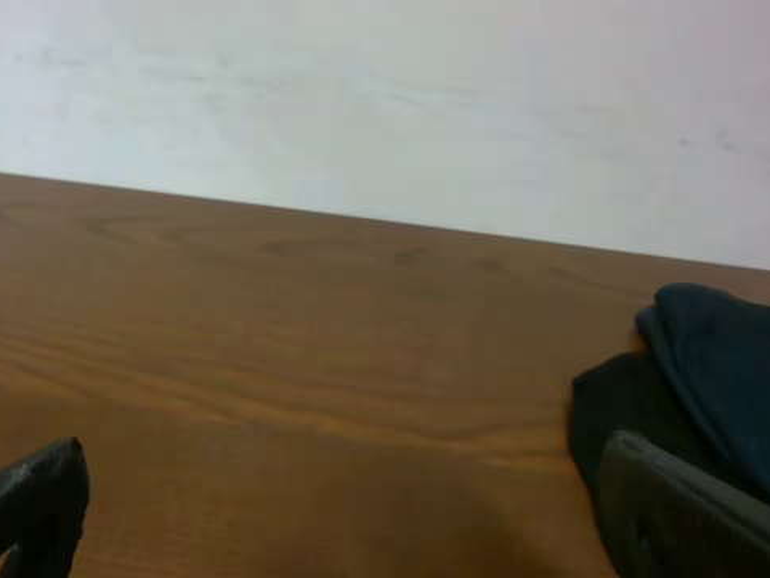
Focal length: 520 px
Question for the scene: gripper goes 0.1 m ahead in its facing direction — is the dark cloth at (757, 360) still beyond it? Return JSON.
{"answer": true}

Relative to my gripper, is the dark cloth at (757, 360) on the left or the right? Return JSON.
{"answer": "right"}

